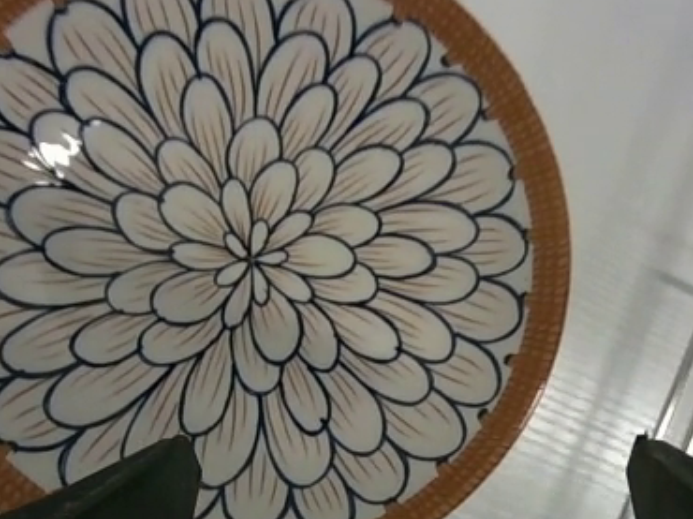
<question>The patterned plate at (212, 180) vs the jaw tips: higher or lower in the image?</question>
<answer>In the image, the patterned plate at (212, 180) appears higher than the jaw tips.</answer>
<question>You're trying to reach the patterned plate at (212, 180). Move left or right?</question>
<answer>Horizontally, the patterned plate at (212, 180) is offset from the gripper to the left.</answer>
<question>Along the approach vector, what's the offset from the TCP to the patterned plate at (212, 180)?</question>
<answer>Depth-wise, along the approach, the patterned plate at (212, 180) lies in front of the fingers by 11.9 centimeters.</answer>
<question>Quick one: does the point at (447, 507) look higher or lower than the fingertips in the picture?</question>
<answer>In the picture, the point at (447, 507) appears lower than the fingertips.</answer>
